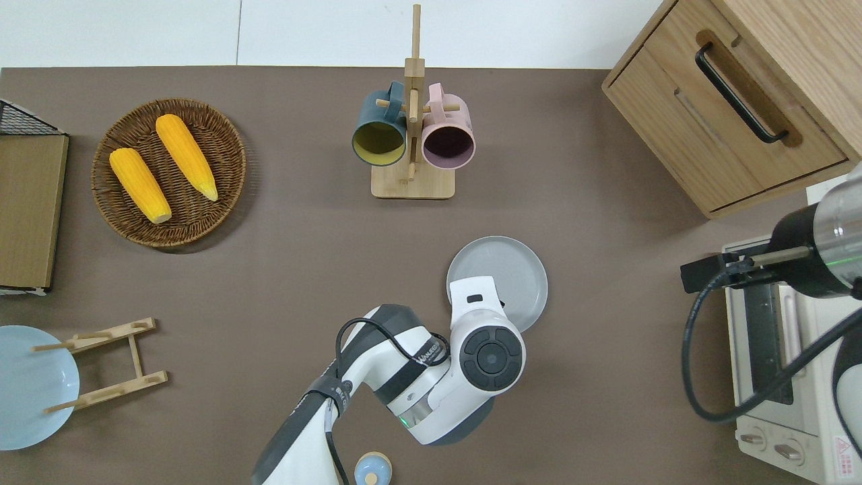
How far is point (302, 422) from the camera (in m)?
0.441
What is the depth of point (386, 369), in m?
0.530
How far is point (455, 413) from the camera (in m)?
0.516
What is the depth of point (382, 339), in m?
0.531
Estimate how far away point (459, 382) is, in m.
0.501
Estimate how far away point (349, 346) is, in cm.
52.2
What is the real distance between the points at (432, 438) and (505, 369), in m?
0.120
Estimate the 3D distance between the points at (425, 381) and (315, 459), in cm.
15.1
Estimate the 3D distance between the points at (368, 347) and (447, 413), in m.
0.115
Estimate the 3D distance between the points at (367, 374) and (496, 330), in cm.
15.7
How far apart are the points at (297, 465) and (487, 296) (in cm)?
33.1
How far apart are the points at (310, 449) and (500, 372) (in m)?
0.202
